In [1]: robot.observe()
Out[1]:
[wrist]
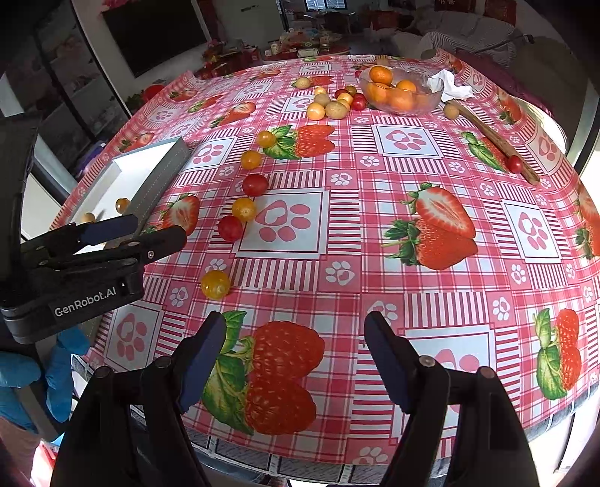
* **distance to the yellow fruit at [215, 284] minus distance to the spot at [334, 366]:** 0.026 m
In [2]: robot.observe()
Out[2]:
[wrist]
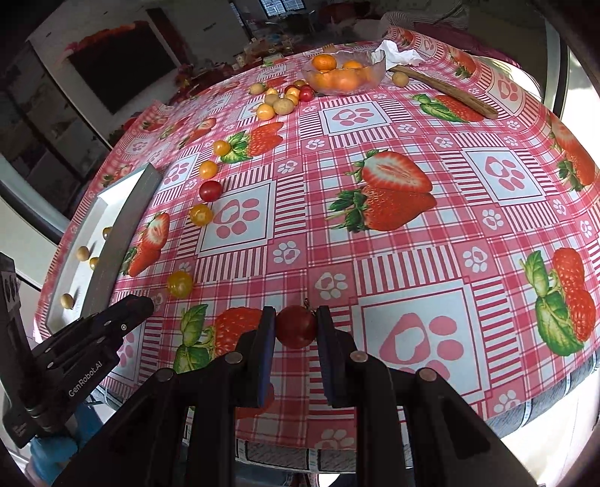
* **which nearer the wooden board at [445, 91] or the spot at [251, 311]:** The spot at [251, 311]
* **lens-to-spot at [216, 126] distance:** 0.334 m
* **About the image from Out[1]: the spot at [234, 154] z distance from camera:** 0.261 m
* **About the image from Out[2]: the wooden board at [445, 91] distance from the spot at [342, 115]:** 0.161 m
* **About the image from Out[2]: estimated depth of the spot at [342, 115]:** 0.232 m
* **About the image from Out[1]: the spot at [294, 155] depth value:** 0.233 m
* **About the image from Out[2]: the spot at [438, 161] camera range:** 0.158 m
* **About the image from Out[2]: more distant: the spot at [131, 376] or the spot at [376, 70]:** The spot at [376, 70]
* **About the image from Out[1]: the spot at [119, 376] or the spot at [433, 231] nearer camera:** The spot at [119, 376]
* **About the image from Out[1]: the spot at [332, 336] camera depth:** 0.136 m
